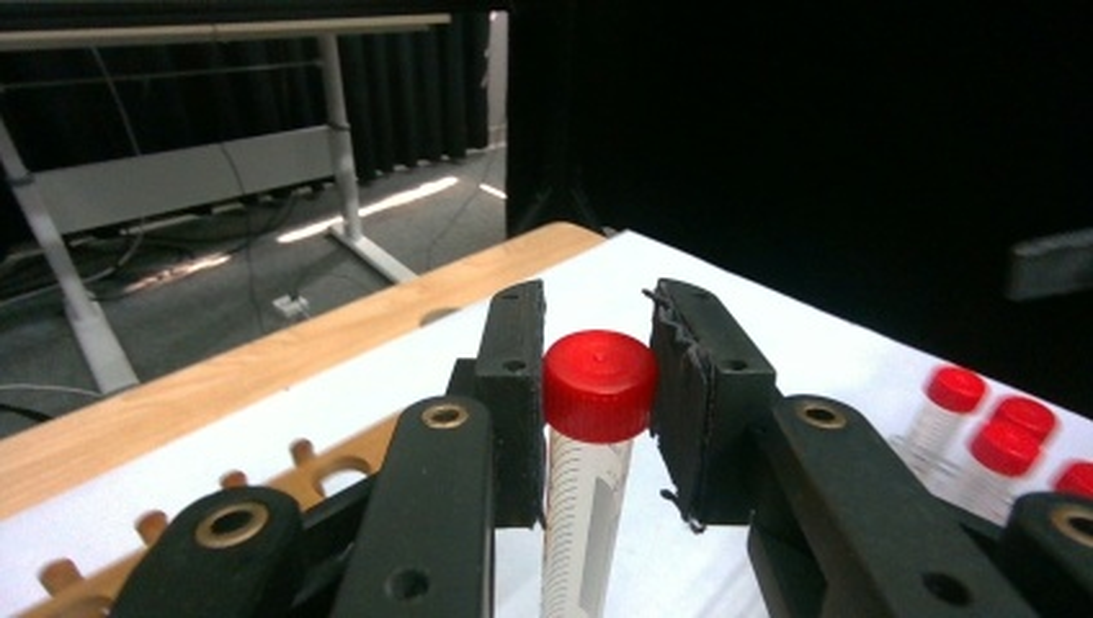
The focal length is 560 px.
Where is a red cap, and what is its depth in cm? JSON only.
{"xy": [596, 364], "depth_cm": 8.9}
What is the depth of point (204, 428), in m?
0.355
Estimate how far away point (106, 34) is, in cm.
83.7
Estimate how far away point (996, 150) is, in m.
0.774
